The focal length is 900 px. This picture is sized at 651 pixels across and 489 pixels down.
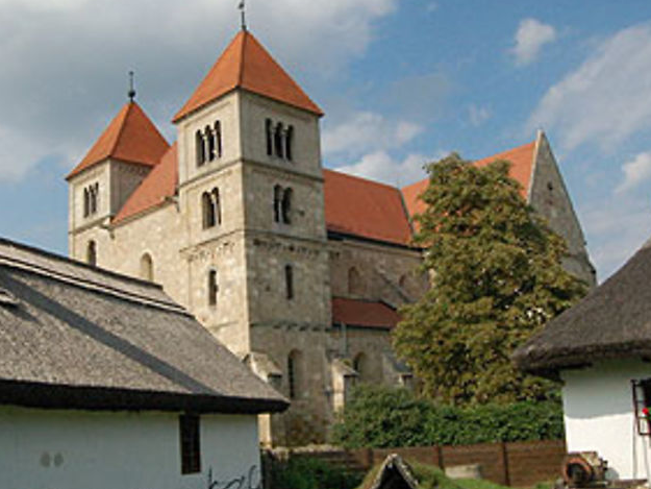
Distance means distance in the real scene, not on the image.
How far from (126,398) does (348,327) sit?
2559 centimetres

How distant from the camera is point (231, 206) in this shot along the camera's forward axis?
3772 cm

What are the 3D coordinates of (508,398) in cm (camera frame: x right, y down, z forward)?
(565, 475, 2804)

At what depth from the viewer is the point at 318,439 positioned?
122 feet

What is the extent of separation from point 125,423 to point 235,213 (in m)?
22.0

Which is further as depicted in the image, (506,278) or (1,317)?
(506,278)

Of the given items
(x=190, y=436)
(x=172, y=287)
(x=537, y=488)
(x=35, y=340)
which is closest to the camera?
(x=35, y=340)

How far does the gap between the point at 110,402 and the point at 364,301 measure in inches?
1182

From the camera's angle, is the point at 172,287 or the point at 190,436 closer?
the point at 190,436

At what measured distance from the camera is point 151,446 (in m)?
16.6

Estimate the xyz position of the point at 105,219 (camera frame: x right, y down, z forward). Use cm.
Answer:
(-1134, -129, 4611)

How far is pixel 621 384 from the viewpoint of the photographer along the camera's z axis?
1727 cm

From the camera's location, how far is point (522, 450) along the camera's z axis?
2318 cm

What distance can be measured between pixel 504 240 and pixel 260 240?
11.0 m

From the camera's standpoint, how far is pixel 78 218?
48.3 metres

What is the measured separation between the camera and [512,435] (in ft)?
84.3

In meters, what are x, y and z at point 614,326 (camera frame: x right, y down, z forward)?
(5.40, 1.54, 17.10)

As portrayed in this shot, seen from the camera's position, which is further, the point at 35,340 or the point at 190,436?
the point at 190,436

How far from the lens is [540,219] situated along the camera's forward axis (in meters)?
33.1

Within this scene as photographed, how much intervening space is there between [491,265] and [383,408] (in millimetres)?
5787

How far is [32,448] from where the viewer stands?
13543mm

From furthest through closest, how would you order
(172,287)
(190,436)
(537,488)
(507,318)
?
(172,287) > (507,318) > (537,488) > (190,436)

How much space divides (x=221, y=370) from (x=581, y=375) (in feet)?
24.9
